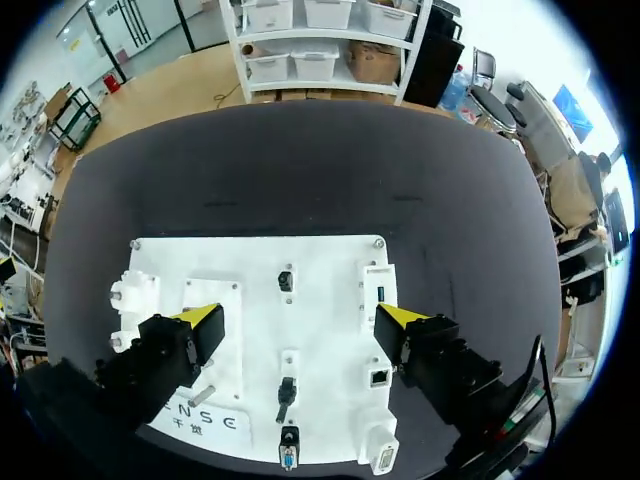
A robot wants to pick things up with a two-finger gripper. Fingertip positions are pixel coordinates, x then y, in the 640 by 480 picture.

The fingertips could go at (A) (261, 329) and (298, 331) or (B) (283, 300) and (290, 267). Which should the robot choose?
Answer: B

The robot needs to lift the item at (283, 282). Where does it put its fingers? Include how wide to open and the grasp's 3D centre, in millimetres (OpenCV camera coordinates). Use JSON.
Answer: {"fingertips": [[270, 283], [306, 284]], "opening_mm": 31, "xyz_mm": [-17, 43, 179]}

